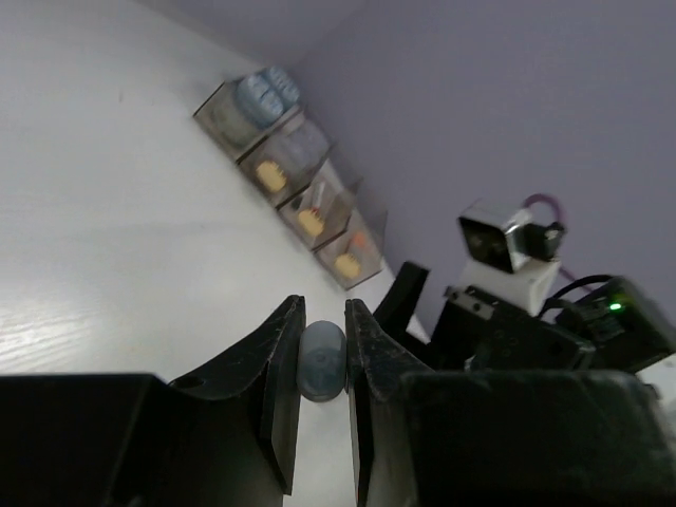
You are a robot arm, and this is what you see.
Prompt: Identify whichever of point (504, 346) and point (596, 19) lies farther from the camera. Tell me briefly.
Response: Point (596, 19) is deeper.

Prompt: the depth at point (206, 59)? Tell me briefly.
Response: Roughly 62.7 cm.

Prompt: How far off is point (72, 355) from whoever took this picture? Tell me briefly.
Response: The depth is 26.5 cm.

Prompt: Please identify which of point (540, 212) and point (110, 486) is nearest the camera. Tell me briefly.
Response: It looks like point (110, 486) is nearer.

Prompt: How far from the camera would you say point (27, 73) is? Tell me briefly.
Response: Depth: 34.6 cm.

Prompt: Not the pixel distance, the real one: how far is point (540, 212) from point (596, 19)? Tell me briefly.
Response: About 31.8 cm, straight-line.

